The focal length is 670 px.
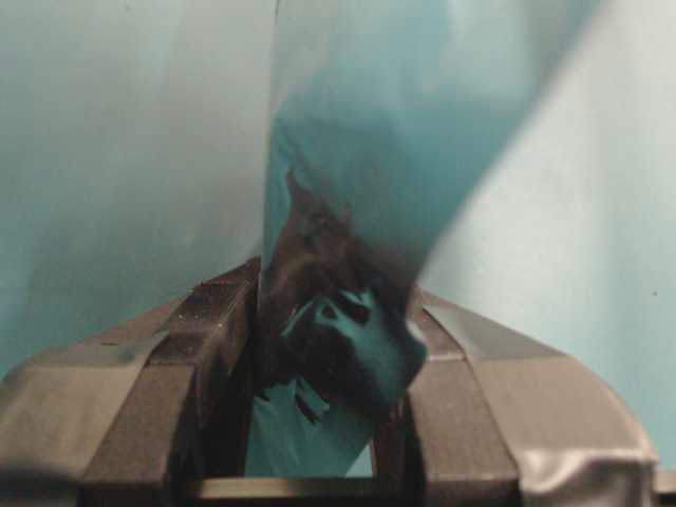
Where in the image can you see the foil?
(349,138)

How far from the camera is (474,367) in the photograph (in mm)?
84

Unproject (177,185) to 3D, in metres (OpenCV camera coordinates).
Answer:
(-0.038, -0.016, 0.173)

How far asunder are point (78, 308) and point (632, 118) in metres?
0.163

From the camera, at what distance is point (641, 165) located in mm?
192

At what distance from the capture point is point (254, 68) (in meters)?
0.188

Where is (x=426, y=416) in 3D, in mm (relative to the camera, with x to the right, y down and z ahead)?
(11, 19, 75)

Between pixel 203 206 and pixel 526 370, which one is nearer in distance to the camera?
pixel 526 370

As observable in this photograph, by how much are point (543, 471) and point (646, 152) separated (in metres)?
0.155

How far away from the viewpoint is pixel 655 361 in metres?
0.170

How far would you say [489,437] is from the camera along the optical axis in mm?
71

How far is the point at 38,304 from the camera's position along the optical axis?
15.8 cm

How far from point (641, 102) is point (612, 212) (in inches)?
1.58

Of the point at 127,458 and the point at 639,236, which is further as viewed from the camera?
the point at 639,236

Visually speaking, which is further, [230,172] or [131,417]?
[230,172]

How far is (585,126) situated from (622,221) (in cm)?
3.1

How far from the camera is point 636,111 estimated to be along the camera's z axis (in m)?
0.199

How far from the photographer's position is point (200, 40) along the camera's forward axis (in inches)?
7.48
